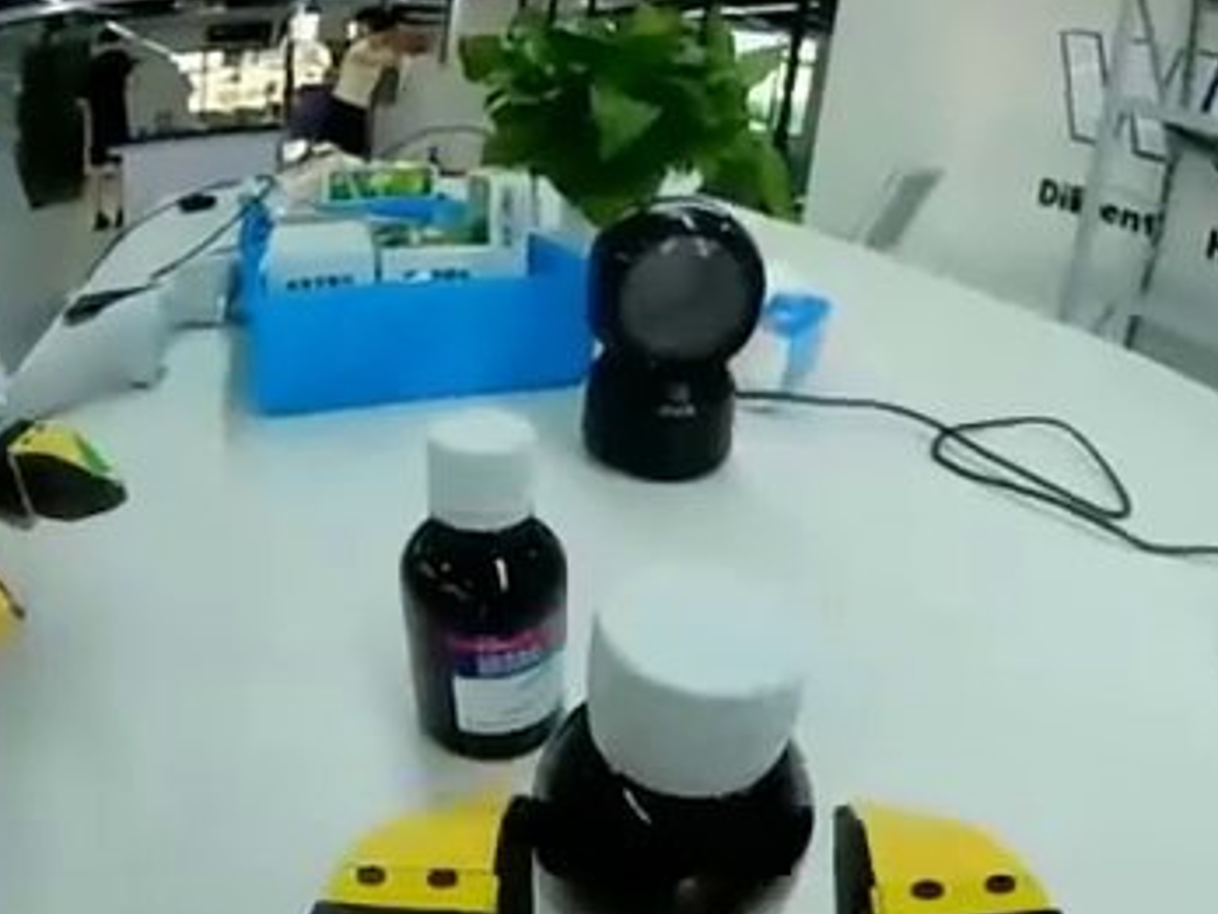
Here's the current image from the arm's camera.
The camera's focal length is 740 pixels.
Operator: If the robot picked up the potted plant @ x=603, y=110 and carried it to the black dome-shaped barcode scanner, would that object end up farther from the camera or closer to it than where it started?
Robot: Closer.
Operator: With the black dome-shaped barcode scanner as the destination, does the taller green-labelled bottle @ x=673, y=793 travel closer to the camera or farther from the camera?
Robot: Farther.
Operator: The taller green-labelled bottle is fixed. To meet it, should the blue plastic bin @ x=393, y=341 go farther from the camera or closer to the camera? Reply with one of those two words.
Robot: Closer.
